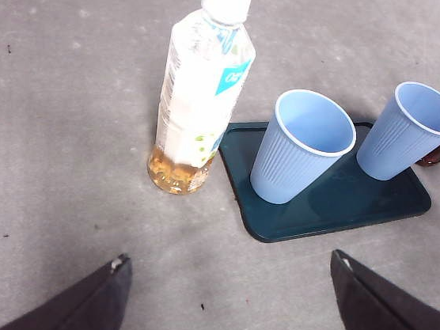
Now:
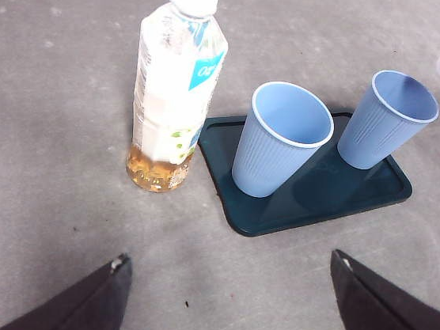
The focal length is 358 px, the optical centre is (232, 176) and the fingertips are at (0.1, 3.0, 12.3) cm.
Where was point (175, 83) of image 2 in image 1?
[202, 88]
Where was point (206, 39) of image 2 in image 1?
[234, 47]
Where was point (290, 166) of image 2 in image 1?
[309, 174]
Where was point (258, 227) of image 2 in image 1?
[275, 233]
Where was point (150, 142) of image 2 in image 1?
[173, 145]
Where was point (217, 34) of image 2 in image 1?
[245, 41]
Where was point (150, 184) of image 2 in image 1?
[170, 186]
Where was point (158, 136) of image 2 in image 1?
[182, 139]
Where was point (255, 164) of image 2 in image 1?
[274, 170]
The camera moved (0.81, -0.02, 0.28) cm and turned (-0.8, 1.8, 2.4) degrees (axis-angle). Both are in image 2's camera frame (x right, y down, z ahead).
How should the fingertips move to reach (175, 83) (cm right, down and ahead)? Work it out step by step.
Match in image 1: (202, 88)
Lens distortion: small, but the parallax is too slight for a reliable depth
Depth by eye ≈ 25.7 cm
Right of the camera = (x − centre x) × depth ÷ focal length = (175 − 232) × 25.7 ÷ 358 = -4.1 cm
Down from the camera = (y − centre y) × depth ÷ focal length = (83 − 176) × 25.7 ÷ 358 = -6.7 cm
Offset = (right, down, depth) − fingertips = (-4.1, -6.7, 25.7) − (0.1, 3.0, 12.3) = (-4.2, -9.7, 13.4) cm
Would the fingertips close on that exact spot? no
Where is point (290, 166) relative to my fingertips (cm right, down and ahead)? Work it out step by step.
Match in image 1: (309, 174)
Lens distortion: small
Without the rotation = (309, 174) rotated by (0.8, -1.8, -2.4) degrees = (297, 166)
Shift in x = 297 − 290 = 7 px, too small to triangulate
Depth by eye ≈ 34.3 cm
Right of the camera = (x − centre x) × depth ÷ focal length = (290 − 232) × 34.3 ÷ 358 = 5.6 cm
Down from the camera = (y − centre y) × depth ÷ focal length = (166 − 176) × 34.3 ÷ 358 = -1.0 cm
Offset = (right, down, depth) − fingertips = (5.6, -1.0, 34.3) − (0.1, 3.0, 12.3) = (5.5, -4.0, 22.0) cm
Would the fingertips close on that exact spot? no
